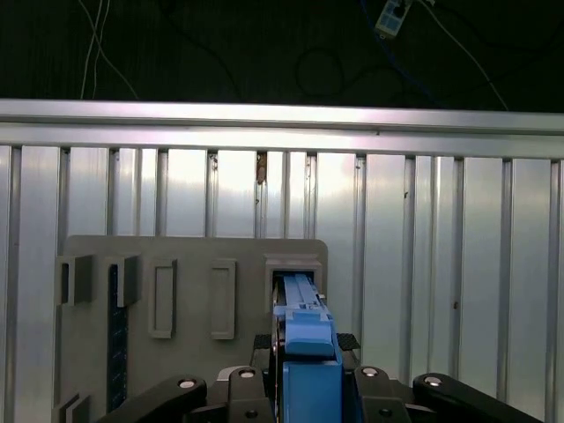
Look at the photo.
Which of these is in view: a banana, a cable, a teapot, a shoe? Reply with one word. Cable
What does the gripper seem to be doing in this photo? Handling a blue part at a grey panel's slot
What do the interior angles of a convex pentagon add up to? The interior angles of a convex pentagon add up to 540 degrees.
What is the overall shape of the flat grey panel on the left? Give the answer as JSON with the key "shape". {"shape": "rounded rectangle"}
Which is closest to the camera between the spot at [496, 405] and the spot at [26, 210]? the spot at [496, 405]
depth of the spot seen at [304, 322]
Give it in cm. 13.8 cm
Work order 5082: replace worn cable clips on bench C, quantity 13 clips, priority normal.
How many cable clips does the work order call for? 13 clips
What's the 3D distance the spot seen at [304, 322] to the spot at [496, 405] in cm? 6.7 cm
